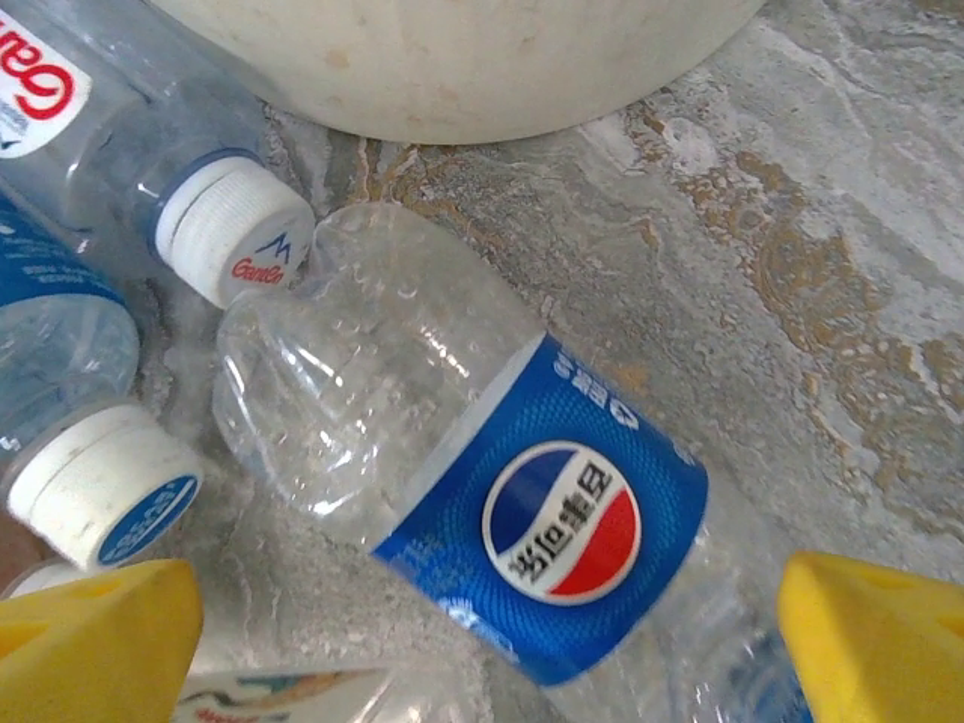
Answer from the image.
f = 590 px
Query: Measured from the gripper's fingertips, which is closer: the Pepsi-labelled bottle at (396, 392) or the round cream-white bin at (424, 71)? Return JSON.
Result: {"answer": "Pepsi-labelled bottle"}
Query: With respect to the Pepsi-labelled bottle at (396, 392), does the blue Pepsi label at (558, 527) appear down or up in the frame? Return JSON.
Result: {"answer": "down"}
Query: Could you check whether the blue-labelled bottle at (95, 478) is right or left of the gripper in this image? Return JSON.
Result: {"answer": "left"}
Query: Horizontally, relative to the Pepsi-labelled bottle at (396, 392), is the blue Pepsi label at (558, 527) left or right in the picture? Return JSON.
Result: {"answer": "right"}
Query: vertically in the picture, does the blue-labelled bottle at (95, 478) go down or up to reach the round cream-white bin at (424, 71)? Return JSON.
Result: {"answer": "up"}
